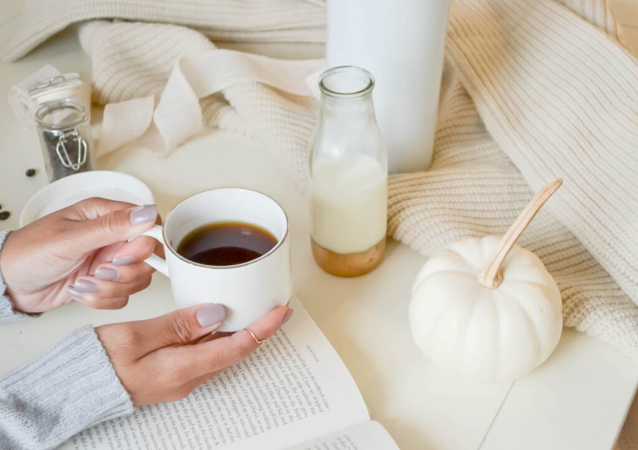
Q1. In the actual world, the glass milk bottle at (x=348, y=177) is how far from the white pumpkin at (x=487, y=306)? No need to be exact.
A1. 14 centimeters

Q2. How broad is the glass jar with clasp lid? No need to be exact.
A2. 4 centimeters

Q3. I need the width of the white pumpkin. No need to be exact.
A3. 10 centimeters

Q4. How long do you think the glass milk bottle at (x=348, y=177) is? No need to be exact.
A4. 15 centimeters

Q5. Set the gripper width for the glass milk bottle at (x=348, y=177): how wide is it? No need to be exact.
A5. 5 centimeters

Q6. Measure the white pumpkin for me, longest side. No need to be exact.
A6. 14 centimeters

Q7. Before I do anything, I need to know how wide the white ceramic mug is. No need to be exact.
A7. 9 centimeters

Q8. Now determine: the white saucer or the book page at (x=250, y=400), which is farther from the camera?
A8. the white saucer

